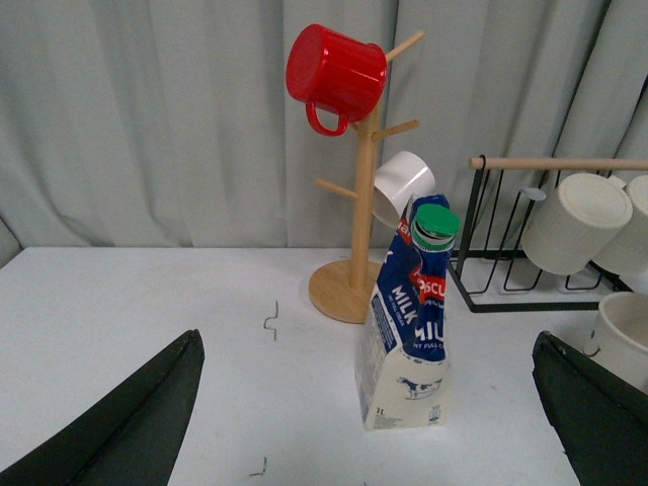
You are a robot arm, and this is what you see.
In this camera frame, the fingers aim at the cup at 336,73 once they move up.
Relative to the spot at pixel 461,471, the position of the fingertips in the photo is higher.
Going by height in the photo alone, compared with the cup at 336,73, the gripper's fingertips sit lower.
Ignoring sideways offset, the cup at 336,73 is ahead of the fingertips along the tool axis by 294 mm.
